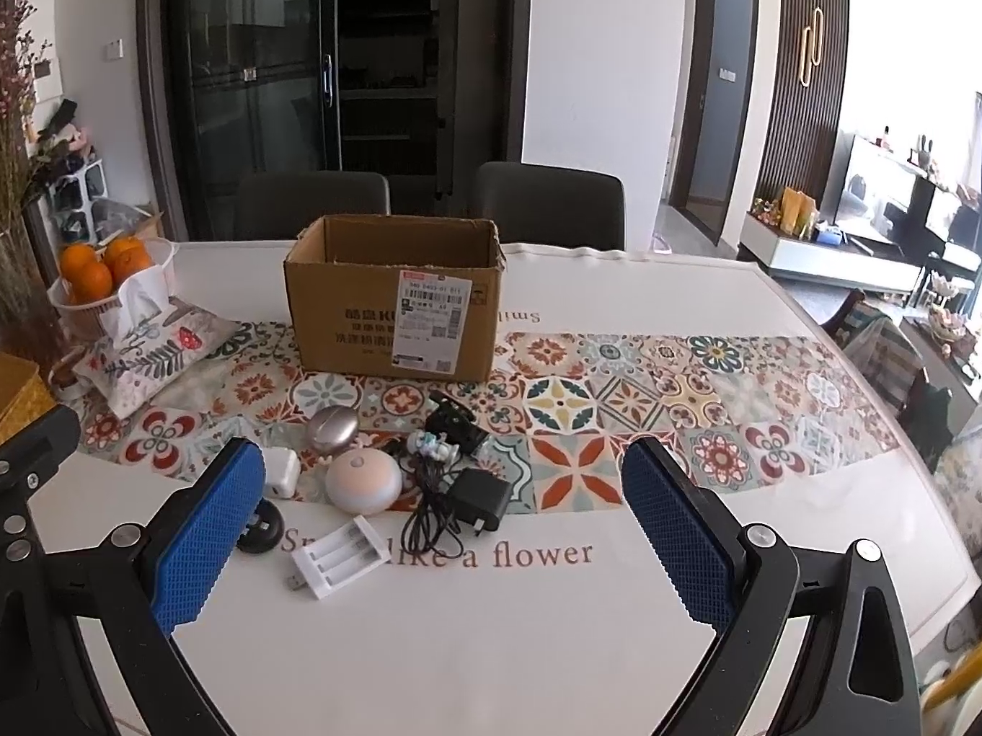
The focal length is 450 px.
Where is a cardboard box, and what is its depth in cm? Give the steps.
Pixel: (386, 295)
Endpoints: (287, 291), (498, 301)
Apparent span = √((498 − 287)² + (301 − 291)²) = 211 px
Real span ≈ 23.3 cm
Depth = focal length × real span / apparent span = 450 × 23.3 / 211 = 49.7 cm
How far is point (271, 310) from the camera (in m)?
0.662
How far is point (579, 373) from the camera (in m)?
0.554
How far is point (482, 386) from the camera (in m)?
0.534
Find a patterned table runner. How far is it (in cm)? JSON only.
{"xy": [746, 412], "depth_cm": 47.8}
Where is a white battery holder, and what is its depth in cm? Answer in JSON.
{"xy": [354, 549], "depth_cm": 34.2}
